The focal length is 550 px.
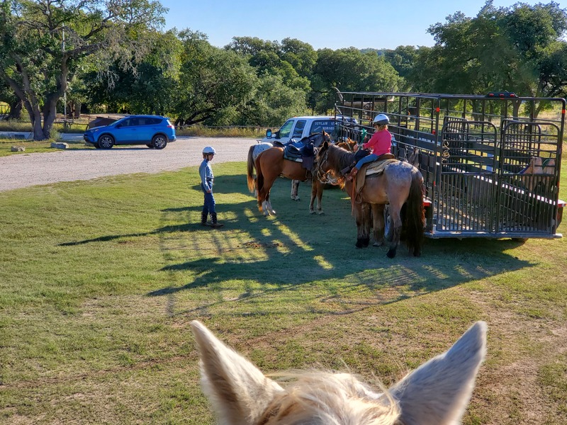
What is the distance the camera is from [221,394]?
1.23 metres

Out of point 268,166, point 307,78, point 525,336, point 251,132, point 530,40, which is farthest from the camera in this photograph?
point 307,78

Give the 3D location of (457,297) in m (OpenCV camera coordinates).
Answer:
(2.27, 1.11, 7.16)

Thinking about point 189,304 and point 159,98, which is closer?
point 189,304

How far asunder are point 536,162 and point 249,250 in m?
5.19

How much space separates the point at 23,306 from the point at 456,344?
634 centimetres

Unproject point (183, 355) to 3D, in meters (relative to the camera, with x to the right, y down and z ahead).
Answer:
(-0.98, 1.39, 5.34)

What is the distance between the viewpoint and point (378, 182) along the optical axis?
31.7ft

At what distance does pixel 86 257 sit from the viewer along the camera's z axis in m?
8.81

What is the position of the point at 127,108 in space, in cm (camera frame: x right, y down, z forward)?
(-1252, -836, 4416)

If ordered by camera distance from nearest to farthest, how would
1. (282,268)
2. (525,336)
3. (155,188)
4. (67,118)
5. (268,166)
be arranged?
(525,336) < (282,268) < (268,166) < (155,188) < (67,118)

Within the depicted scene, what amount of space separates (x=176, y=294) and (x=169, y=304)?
0.41 m

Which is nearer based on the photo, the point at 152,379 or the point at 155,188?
the point at 152,379

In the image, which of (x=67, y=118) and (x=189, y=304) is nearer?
(x=189, y=304)

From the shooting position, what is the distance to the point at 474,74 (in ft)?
97.8

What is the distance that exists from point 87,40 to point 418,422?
31784mm

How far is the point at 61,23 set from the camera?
28.9 metres

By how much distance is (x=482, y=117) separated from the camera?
12.4 meters

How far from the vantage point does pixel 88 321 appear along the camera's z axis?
20.1 feet

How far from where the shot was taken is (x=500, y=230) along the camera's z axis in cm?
944

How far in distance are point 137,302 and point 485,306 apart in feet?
14.2

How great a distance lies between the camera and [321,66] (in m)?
64.5

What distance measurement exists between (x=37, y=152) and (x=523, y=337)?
23.6m
